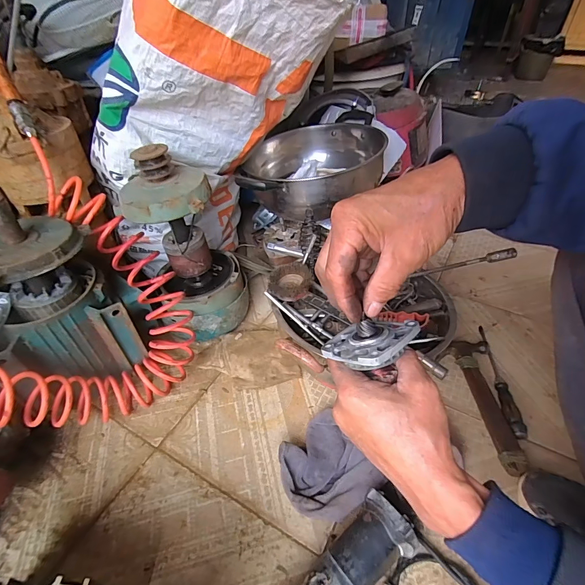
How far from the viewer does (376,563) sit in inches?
15.65

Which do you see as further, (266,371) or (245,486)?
(266,371)

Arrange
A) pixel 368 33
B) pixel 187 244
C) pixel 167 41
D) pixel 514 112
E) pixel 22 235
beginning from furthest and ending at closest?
pixel 368 33 → pixel 187 244 → pixel 22 235 → pixel 167 41 → pixel 514 112

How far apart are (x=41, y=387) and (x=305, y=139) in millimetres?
826

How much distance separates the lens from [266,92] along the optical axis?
56.8 cm

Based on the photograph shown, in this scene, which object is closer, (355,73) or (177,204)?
(177,204)

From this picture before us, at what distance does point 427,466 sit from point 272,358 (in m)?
0.437

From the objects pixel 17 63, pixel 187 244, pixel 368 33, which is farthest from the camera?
pixel 368 33

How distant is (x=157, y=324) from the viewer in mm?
649

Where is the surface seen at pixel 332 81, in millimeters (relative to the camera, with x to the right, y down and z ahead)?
(140, -749, 1236)

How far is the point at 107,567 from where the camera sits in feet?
1.474

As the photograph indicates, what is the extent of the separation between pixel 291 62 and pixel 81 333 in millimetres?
535

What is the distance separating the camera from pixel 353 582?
1.271 feet

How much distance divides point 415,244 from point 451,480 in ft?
0.550

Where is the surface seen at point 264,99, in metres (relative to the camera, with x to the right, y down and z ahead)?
(-0.047, -0.321, 0.580)

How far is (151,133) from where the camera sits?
56.7cm

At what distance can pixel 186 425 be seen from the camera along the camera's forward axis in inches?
23.29

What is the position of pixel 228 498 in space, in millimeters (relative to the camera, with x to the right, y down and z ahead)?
(-94, 304, 505)

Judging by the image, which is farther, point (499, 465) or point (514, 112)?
point (499, 465)

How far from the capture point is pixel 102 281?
0.572 meters

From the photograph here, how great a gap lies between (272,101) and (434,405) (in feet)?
1.839

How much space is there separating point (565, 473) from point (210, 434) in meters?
0.555

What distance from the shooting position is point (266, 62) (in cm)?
52.0
